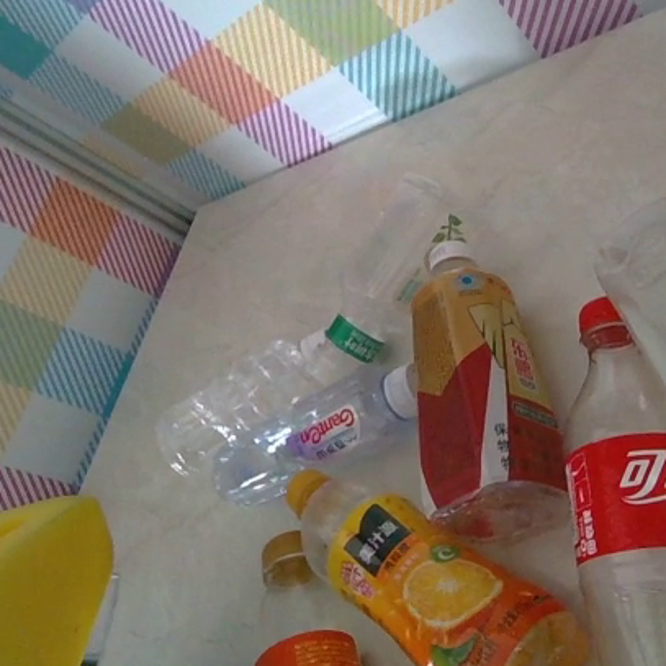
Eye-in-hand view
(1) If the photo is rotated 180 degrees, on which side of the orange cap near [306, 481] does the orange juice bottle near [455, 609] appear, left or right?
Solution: left
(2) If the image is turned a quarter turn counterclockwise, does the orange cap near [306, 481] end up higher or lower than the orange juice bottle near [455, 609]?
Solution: lower
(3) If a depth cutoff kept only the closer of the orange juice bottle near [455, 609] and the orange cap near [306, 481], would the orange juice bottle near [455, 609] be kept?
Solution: yes
